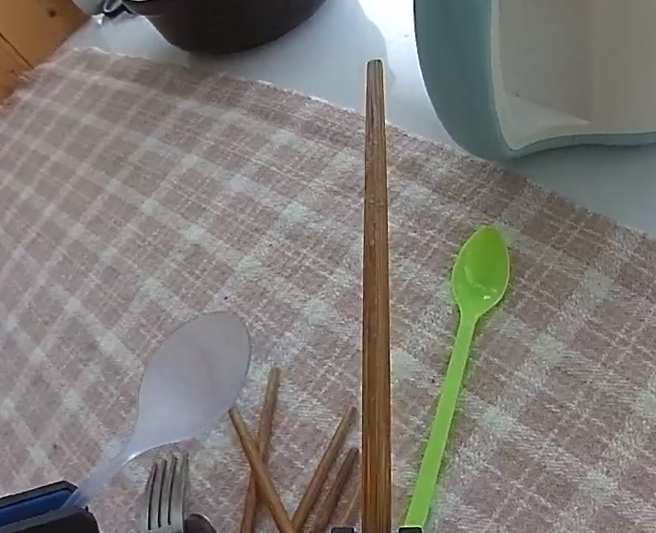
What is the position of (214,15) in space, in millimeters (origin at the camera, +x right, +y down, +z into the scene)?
(-79, -176, 359)

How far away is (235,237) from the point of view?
30.3 centimetres

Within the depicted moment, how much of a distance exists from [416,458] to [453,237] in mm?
103

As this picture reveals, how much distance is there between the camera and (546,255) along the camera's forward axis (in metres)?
0.239

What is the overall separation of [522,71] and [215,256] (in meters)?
0.179

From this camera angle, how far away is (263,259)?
288 mm

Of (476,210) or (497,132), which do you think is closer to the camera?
(497,132)

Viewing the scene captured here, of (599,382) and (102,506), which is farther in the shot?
(102,506)

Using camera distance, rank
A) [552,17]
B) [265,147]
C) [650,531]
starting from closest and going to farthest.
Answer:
[650,531], [552,17], [265,147]

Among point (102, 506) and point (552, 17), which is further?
point (102, 506)

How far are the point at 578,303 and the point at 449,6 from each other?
0.131m

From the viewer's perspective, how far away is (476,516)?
19.4cm

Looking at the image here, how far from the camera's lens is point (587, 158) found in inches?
10.23

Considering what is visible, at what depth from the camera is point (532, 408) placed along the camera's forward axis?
208 millimetres

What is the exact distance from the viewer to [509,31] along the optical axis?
19.3 cm

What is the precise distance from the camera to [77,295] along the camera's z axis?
0.329 m

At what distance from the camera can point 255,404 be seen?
0.818 feet

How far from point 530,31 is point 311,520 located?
216mm

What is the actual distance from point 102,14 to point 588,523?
2.105 feet

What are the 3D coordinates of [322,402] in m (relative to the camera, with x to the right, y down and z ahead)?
(-0.003, 0.059, 0.239)

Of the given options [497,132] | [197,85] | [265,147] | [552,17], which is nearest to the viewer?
[552,17]

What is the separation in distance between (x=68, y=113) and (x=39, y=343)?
0.744 feet

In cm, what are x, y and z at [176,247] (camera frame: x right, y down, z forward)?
(-8.5, -1.3, 31.5)
